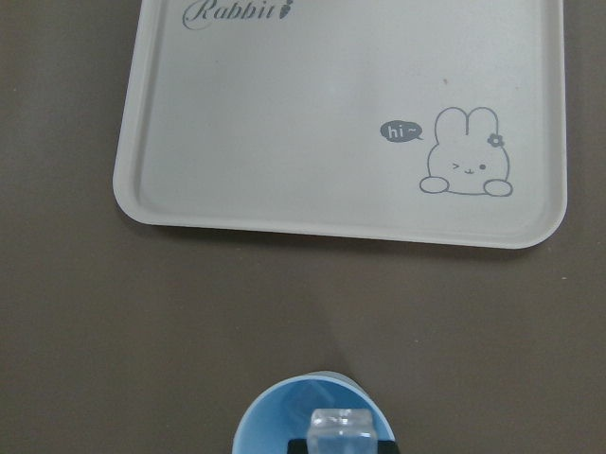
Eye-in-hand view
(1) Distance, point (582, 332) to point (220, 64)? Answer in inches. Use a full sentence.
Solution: The 3D distance between point (582, 332) and point (220, 64) comes to 12.2 inches.
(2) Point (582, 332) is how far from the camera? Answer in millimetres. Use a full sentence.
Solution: Point (582, 332) has a depth from the camera of 271 millimetres.
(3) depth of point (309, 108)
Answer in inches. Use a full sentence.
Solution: Point (309, 108) is at a depth of 12.6 inches.
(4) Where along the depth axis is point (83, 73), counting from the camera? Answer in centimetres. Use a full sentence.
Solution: Point (83, 73) has a depth from the camera of 35.0 centimetres.
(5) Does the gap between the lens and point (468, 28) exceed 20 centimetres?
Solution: yes
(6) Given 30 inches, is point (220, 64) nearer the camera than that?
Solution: yes
